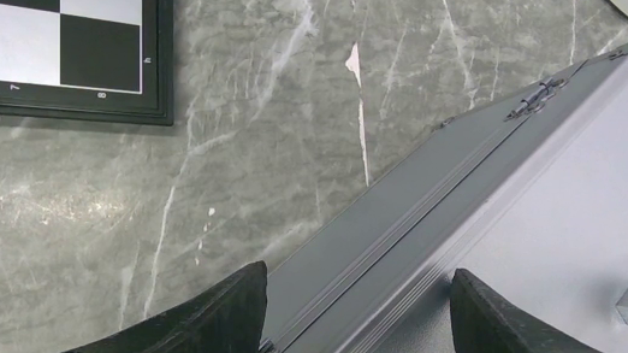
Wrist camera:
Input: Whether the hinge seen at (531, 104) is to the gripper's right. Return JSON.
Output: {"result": true}
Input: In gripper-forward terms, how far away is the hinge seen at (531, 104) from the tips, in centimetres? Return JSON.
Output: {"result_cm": 9.2}
